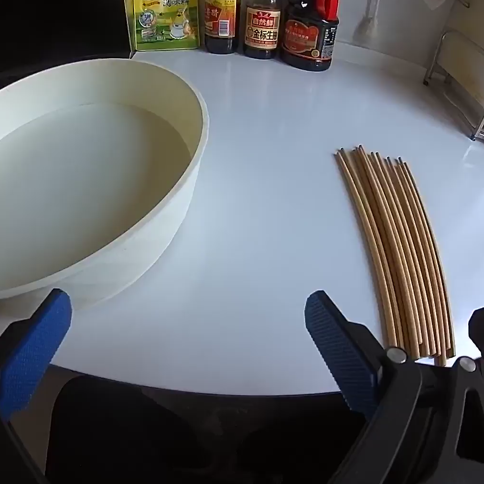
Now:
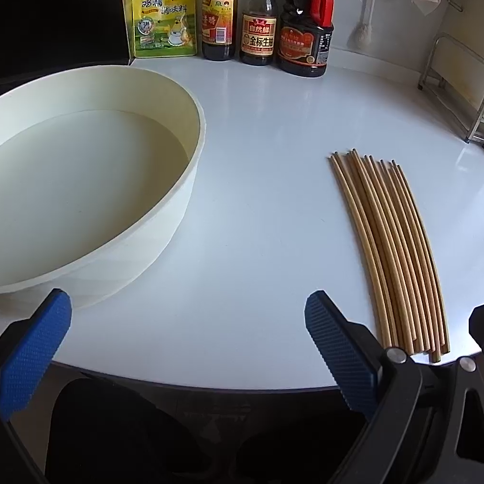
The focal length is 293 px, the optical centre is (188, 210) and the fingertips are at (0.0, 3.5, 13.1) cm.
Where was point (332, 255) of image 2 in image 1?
[337, 253]
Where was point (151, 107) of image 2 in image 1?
[152, 101]
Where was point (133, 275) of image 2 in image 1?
[134, 277]
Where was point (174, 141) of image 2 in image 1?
[176, 136]
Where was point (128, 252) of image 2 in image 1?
[129, 255]
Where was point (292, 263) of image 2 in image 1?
[296, 261]
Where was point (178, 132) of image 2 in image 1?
[181, 127]
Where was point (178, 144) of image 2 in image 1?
[180, 139]
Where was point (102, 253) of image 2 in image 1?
[102, 256]
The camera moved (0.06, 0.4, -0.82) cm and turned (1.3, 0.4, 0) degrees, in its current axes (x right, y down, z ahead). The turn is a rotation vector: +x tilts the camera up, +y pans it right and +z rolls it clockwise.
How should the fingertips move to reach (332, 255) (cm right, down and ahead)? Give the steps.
In image 1: (337, 253)
Lens distortion: too large to triangulate
Estimated depth ≈ 23.2 cm
Right of the camera ≈ 12.5 cm
Down from the camera ≈ 4.0 cm
Offset = (right, down, depth) - fingertips = (12.5, 4.0, 23.2) - (0.0, 3.5, 13.1) = (12.5, 0.5, 10.1) cm
Is that point where the fingertips would close? no
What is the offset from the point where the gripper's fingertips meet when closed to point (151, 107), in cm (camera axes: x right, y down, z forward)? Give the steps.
In image 1: (152, 101)
Lens distortion: small
Corrected for the turn = (152, 101) rotated by (-1.3, -0.4, 0) degrees = (150, 108)
Parallax in x = 150 - 151 = -1 px, too small to triangulate
Estimated depth ≈ 31.4 cm
Right of the camera ≈ -4.2 cm
Down from the camera ≈ -11.5 cm
Offset = (right, down, depth) - fingertips = (-4.2, -11.5, 31.4) - (0.0, 3.5, 13.1) = (-4.2, -15.0, 18.3) cm
Is that point where the fingertips would close? no
